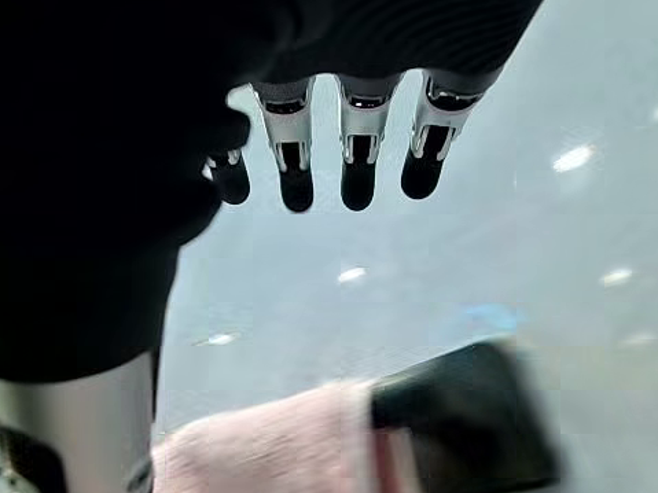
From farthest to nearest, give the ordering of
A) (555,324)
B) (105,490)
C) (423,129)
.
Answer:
(555,324) → (423,129) → (105,490)

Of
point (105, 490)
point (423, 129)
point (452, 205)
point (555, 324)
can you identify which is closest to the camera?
point (105, 490)

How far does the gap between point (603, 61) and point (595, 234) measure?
137 mm

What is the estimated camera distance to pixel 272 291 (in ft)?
1.237

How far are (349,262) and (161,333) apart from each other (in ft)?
0.893

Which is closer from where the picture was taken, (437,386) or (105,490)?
(105,490)

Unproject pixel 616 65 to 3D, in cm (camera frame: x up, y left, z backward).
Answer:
(11.5, -18.4, -30.0)

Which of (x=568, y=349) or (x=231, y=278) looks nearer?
(x=568, y=349)

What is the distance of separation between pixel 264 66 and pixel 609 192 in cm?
24.6

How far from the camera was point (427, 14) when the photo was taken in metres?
0.082

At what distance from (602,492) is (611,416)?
0.032m

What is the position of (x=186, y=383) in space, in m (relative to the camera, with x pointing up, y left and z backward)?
(-0.124, 0.130, -0.377)

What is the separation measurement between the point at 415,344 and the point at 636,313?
0.112m

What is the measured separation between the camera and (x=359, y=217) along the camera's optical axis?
1.191 ft

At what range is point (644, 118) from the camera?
26.5 cm

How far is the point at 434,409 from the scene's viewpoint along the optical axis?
0.206 metres

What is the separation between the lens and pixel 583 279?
230mm

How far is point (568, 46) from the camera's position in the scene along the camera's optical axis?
0.334 meters

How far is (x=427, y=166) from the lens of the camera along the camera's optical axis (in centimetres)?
17.2

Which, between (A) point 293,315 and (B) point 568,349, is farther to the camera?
(A) point 293,315

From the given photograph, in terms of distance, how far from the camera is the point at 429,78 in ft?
0.399

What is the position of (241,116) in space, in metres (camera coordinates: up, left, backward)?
(0.021, 0.015, -0.075)

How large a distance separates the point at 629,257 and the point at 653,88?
0.385ft
